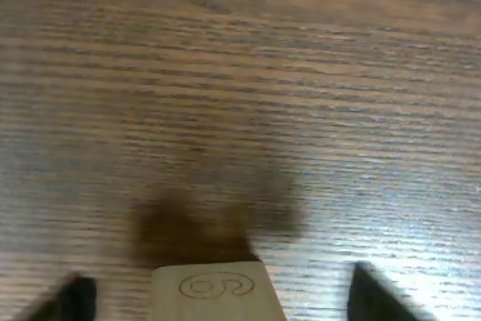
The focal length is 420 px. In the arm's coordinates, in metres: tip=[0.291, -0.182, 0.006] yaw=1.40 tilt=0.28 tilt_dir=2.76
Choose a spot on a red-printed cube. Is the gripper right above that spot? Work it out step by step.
Red-printed cube: at (218, 313)
Where the gripper would land: (202, 294)
Offset right in the picture ≈ 0.003 m
Offset up in the picture ≈ -0.001 m
Picture right, in the arm's axes = (cos(yaw), sin(yaw)) = (cos(1.40), sin(1.40)) = (0.170, 0.985)
Picture up, in the arm's axes = (-sin(yaw), cos(yaw)) = (-0.985, 0.170)
Move = offset right * picture right + offset up * picture up = 0.003 * (0.170, 0.985) + (-0.001) * (-0.985, 0.170) = (0.001, 0.003) m
Goal = tip + move = (0.291, -0.182) + (0.001, 0.003) = (0.292, -0.179) m
Length of the move = sqrt(0.001^2 + 0.003^2) = 0.003 m
Lined up (within 0.02 m)? 0.003 < 0.02, so yes
